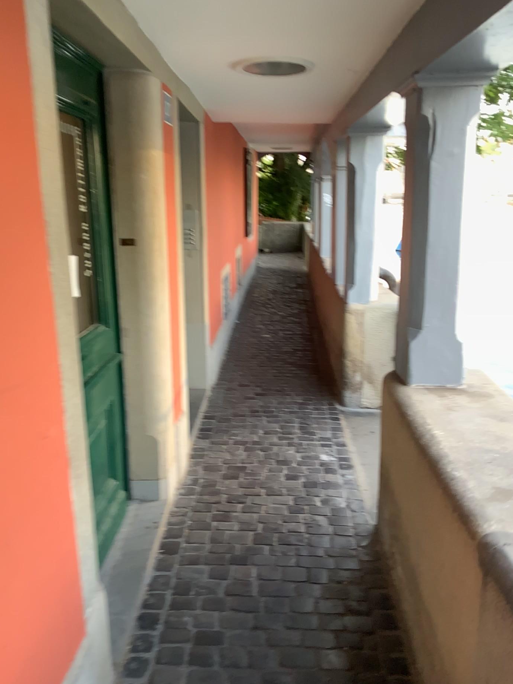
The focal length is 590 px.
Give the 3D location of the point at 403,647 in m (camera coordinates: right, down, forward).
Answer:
(0.49, 1.01, 1.96)

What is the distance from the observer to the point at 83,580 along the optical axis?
5.11 feet

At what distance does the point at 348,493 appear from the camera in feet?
9.85

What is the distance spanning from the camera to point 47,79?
4.31 feet

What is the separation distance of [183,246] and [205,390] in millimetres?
1115

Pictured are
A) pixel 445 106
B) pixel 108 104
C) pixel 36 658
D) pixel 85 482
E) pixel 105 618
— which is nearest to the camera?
pixel 36 658

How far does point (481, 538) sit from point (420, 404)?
84 centimetres

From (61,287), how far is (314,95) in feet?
8.54

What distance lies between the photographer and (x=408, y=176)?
7.20 ft

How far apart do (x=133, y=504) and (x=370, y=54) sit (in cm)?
226

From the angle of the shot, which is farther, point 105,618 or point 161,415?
point 161,415

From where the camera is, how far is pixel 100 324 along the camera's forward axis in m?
2.39

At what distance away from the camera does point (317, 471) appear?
3.25m

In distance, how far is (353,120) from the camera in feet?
12.5

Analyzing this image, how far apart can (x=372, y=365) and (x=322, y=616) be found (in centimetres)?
223

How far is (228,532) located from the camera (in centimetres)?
263

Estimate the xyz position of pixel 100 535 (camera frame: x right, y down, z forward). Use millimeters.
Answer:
(-617, 764, 2331)

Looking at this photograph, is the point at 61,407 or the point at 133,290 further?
the point at 133,290

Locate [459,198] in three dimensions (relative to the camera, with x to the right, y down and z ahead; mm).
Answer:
(740, -523, 2155)

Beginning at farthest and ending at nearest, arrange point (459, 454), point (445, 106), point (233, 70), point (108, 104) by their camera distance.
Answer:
point (233, 70)
point (108, 104)
point (445, 106)
point (459, 454)

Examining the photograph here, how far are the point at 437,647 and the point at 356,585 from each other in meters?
0.74

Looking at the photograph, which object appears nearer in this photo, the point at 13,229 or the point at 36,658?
the point at 13,229

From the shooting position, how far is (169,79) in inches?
118
